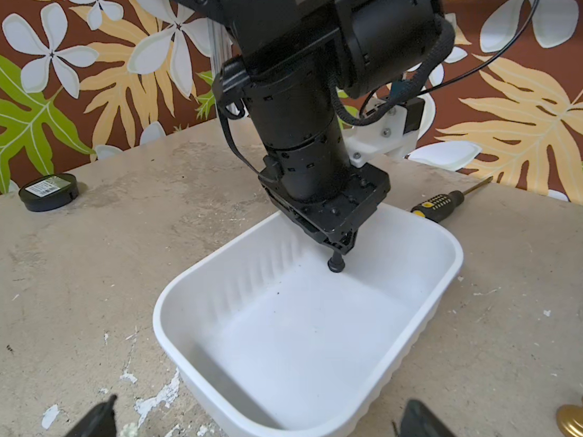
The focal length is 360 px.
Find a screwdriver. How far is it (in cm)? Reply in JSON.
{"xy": [435, 209], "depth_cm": 42.2}
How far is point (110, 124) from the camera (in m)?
0.74
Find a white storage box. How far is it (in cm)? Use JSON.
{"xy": [287, 339], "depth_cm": 31.2}
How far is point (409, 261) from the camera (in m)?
0.35
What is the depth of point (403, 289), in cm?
34.8
